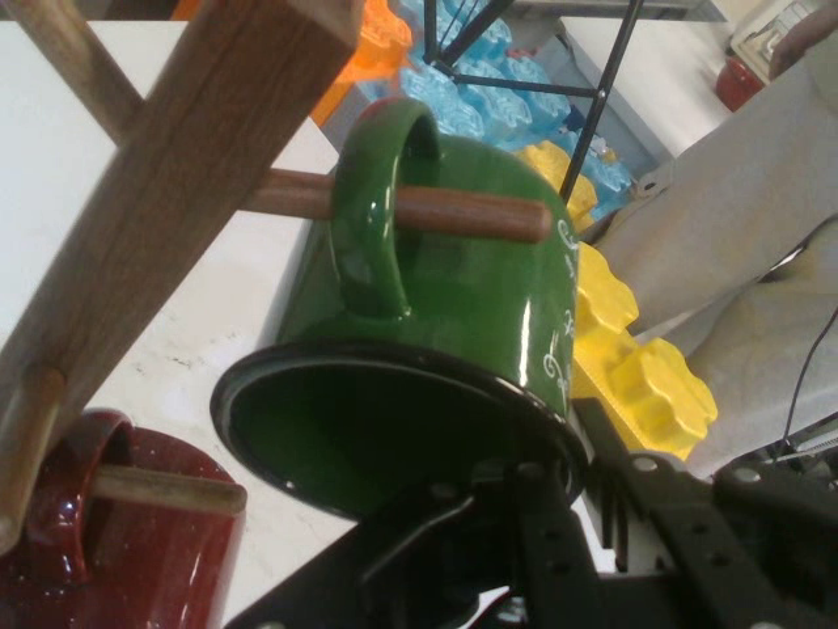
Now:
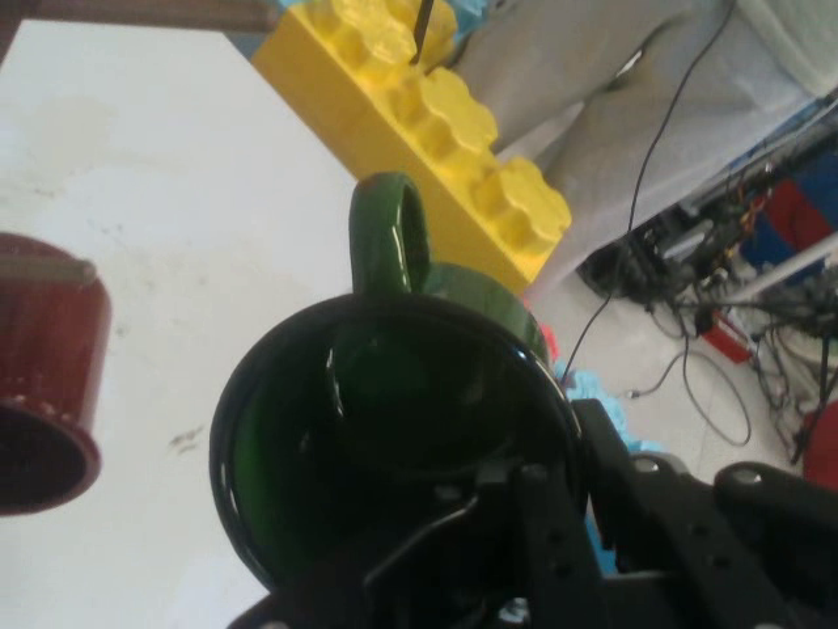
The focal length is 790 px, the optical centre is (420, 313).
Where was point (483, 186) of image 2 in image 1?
[620, 367]
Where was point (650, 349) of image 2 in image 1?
hidden
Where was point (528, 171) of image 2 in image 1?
[670, 355]
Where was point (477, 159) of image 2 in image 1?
[615, 338]
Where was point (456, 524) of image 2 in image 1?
moved
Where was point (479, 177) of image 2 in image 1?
[616, 357]
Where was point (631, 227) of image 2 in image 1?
[788, 433]
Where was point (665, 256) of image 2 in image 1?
[798, 452]
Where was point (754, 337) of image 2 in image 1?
out of view
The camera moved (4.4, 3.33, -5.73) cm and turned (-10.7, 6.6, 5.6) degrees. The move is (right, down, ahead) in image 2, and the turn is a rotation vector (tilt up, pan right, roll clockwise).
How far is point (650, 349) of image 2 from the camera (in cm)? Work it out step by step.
Match in image 1: hidden, so can't triangulate
Depth ≈ 224.6 cm
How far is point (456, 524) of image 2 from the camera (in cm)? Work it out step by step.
Match in image 1: it moved, so can't triangulate
Depth ≈ 13.1 cm
